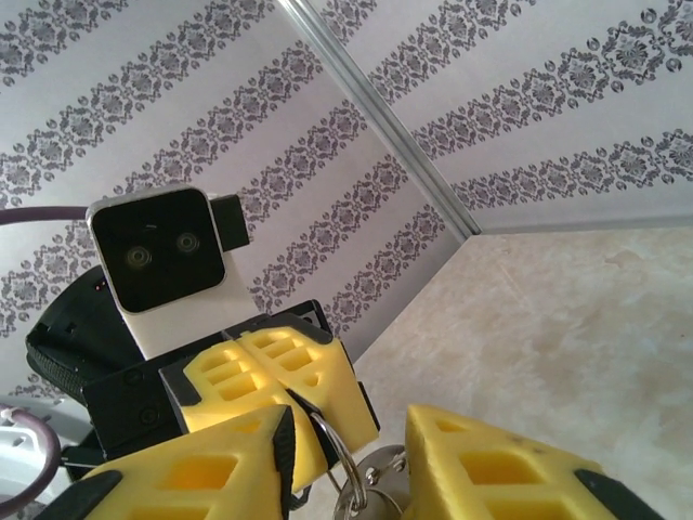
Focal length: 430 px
[request] At what distance from the camera does the surface at (370, 398) appear?
A: 26.3 inches
B: 6.3 inches
C: 12.9 inches
D: 3.1 inches
[reply] A
[request] At what distance from the camera does the surface at (440, 203) appear?
A: 20.5 inches
B: 60.4 inches
C: 35.2 inches
[reply] C
[request] At what distance from the camera does the surface at (378, 24) appear?
A: 27.0 inches
B: 12.4 inches
[reply] A
[request] At what distance from the camera does the surface at (676, 231) appear?
A: 31.9 inches
B: 19.5 inches
[reply] B
[request] At what distance from the camera does the surface at (55, 147) appear?
A: 26.2 inches
B: 14.6 inches
C: 8.1 inches
[reply] A
[request] At what distance from the camera does the surface at (198, 232) appear?
A: 6.8 inches
B: 10.0 inches
[reply] A
[request] I want to know how far the surface at (97, 120) is from the camera.
A: 49.8 inches
B: 27.0 inches
C: 14.6 inches
D: 7.9 inches
[reply] B
[request] Estimate the true distance between the surface at (370, 398) and the surface at (378, 24).
A: 49.5 inches
B: 218.5 inches
C: 104.0 inches
D: 23.6 inches
[reply] D
